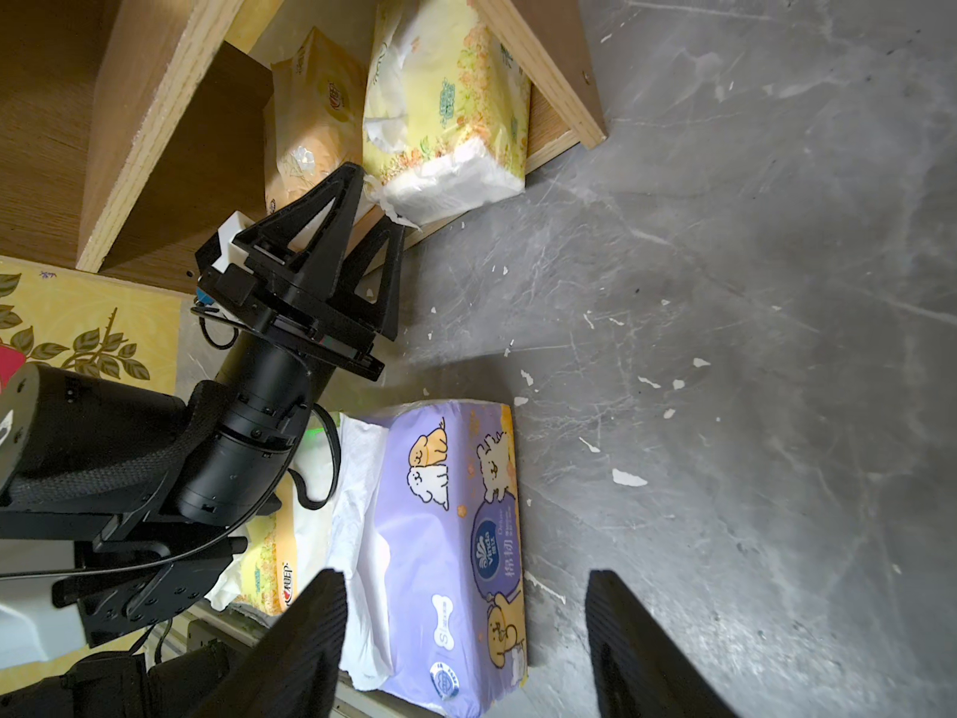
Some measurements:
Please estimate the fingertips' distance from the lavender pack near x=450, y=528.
About 9.3 cm
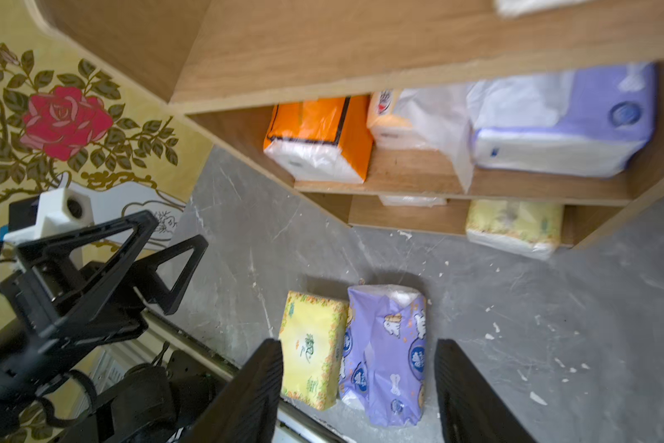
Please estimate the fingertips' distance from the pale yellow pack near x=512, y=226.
About 28.4 cm
